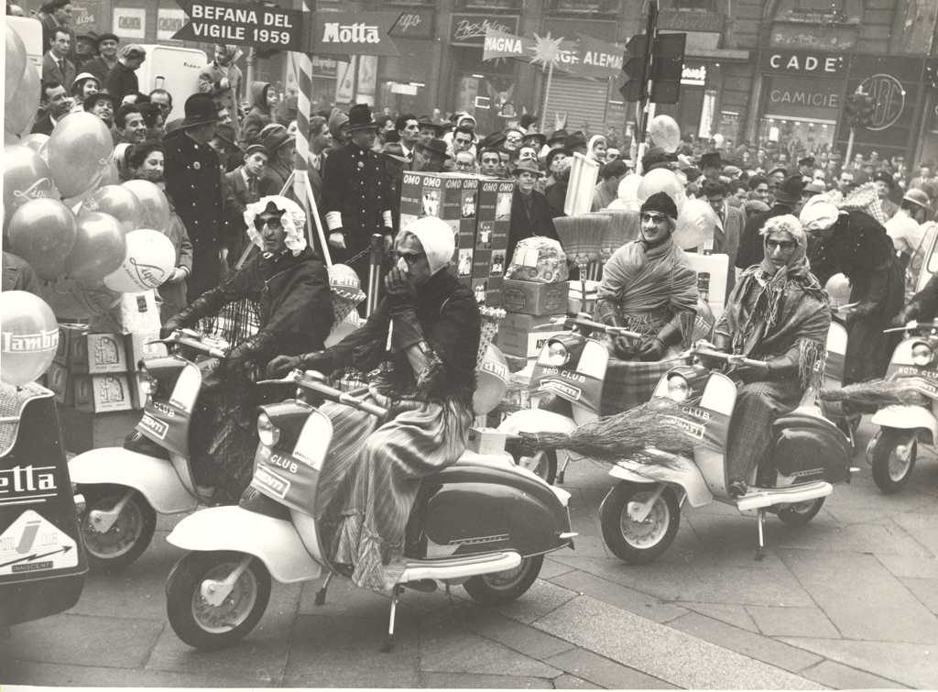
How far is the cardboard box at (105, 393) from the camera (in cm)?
559.0
